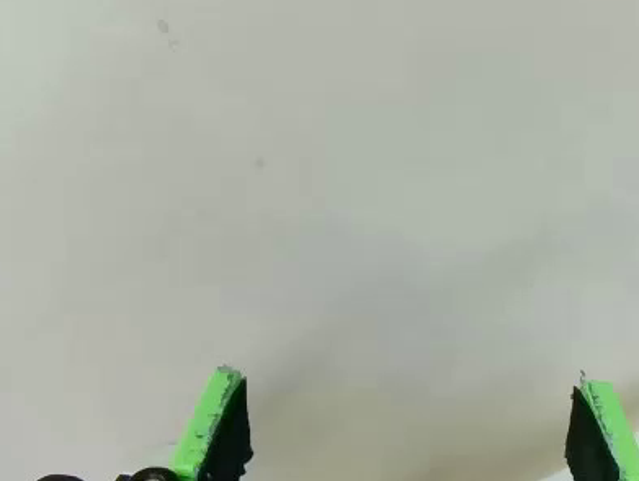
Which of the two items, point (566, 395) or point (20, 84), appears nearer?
point (566, 395)

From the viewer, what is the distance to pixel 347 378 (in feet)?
0.791

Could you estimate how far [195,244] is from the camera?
0.868 feet

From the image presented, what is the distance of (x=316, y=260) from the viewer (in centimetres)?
25.0

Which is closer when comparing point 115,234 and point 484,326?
point 484,326

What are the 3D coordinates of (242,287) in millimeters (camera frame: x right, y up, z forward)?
(-34, -20, 257)

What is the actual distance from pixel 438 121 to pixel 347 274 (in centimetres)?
7.5

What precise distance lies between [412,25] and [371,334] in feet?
0.449

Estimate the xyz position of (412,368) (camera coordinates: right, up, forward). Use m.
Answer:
(0.037, -0.052, 0.235)

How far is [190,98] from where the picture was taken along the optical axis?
0.898 ft

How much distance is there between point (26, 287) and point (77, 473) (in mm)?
99

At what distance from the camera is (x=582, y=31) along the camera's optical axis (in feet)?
0.763

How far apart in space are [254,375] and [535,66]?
18.1cm

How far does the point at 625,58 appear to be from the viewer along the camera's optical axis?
8.92 inches

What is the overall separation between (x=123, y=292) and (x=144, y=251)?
2.2 cm

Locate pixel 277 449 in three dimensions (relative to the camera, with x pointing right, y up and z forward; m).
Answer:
(-0.019, -0.090, 0.245)

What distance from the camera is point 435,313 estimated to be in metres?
0.235

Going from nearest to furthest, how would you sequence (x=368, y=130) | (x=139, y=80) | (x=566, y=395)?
(x=566, y=395) → (x=368, y=130) → (x=139, y=80)

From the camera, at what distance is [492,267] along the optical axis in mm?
232

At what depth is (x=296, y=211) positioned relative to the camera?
0.254 m

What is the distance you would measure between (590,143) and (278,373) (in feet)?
0.539

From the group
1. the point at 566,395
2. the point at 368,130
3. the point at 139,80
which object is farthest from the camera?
the point at 139,80
